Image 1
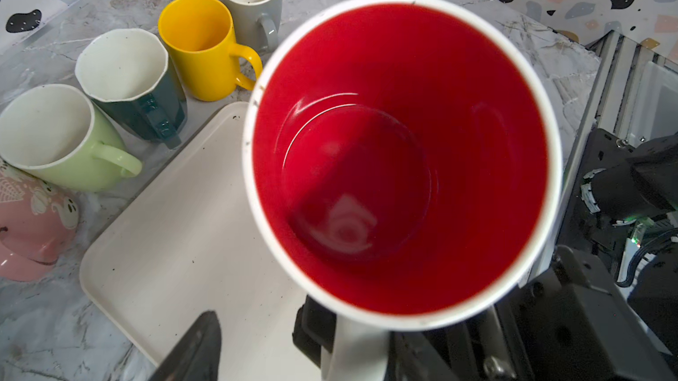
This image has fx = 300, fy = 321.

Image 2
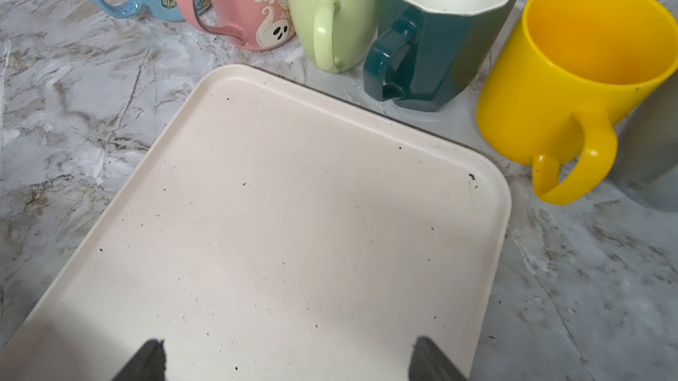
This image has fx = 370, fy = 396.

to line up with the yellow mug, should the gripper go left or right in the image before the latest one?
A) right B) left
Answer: B
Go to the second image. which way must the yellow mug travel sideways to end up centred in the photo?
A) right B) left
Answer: B
